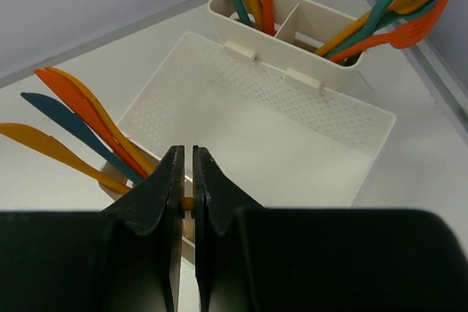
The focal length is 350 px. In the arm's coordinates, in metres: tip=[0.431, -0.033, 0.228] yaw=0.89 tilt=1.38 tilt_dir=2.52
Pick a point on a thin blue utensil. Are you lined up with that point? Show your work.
Thin blue utensil: at (53, 109)
Spot straight below the gripper: (258, 236)
Error right in the image ≈ -0.104 m
Error up in the image ≈ 0.056 m
Image right, in the arm's axes = (cos(yaw), sin(yaw)) = (cos(0.89), sin(0.89)) = (0.629, 0.777)
Image up, in the arm's axes = (-sin(yaw), cos(yaw)) = (-0.777, 0.629)
Move = error right · image right + error up · image up = -0.104 · (0.629, 0.777) + 0.056 · (-0.777, 0.629) = (-0.109, -0.046) m
Target = tip + move = (0.431, -0.033) + (-0.109, -0.046) = (0.322, -0.079) m
Length of the move = √((-0.109)² + (-0.046)²) = 0.118 m
Lined up (within 0.02 m)? 0.118 ≥ 0.02, so no
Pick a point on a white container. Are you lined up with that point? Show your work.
White container: at (299, 15)
Spot straight below the gripper: (258, 236)
Error right in the image ≈ 0.063 m
Error up in the image ≈ 0.150 m
Image right, in the arm's axes = (cos(yaw), sin(yaw)) = (cos(0.89), sin(0.89)) = (0.629, 0.777)
Image up, in the arm's axes = (-sin(yaw), cos(yaw)) = (-0.777, 0.629)
Move = error right · image right + error up · image up = 0.063 · (0.629, 0.777) + 0.150 · (-0.777, 0.629) = (-0.077, 0.143) m
Target = tip + move = (0.431, -0.033) + (-0.077, 0.143) = (0.354, 0.110) m
Length of the move = √((-0.077)² + 0.143²) = 0.162 m
Lined up (within 0.02 m)? 0.162 ≥ 0.02, so no
